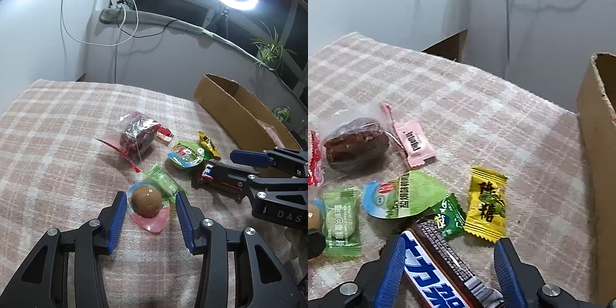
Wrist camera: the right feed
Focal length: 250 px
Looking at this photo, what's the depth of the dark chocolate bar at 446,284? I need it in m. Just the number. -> 0.113
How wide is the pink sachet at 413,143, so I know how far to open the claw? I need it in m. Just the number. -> 0.019
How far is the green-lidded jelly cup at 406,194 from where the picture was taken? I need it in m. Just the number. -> 0.143
